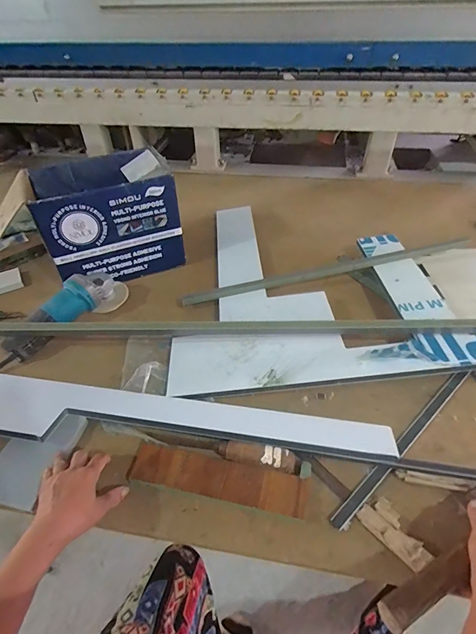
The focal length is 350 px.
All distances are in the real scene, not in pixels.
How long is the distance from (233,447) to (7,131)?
1566mm

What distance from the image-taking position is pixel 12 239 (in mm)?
1072

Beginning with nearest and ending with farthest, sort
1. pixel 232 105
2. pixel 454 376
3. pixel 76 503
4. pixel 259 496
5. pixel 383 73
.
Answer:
pixel 76 503 → pixel 259 496 → pixel 454 376 → pixel 232 105 → pixel 383 73

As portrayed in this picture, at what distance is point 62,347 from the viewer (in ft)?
2.431

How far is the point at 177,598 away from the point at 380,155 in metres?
1.376

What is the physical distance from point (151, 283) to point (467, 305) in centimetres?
74.2

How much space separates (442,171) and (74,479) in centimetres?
158.3

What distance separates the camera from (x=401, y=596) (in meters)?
0.399

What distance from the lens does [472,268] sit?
2.884 feet

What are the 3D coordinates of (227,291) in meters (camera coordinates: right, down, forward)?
(-0.025, -0.059, 0.815)

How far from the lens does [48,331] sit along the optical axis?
0.693 m

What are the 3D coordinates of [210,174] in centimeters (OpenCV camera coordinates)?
(-10.4, -54.4, 135.7)

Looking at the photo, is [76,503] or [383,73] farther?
[383,73]

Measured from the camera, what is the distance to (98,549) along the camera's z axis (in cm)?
96.2

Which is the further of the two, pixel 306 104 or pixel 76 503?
pixel 306 104

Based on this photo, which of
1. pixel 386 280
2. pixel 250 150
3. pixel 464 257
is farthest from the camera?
pixel 250 150

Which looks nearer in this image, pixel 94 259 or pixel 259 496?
pixel 259 496

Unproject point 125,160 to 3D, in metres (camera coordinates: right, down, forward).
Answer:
(-0.287, -0.397, 0.903)

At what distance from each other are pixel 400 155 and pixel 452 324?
3.854 ft

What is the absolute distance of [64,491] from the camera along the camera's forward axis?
0.464 metres

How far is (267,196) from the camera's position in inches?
50.58

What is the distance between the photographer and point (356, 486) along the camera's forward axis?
1.754 feet

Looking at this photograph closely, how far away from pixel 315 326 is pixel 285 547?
0.372 m
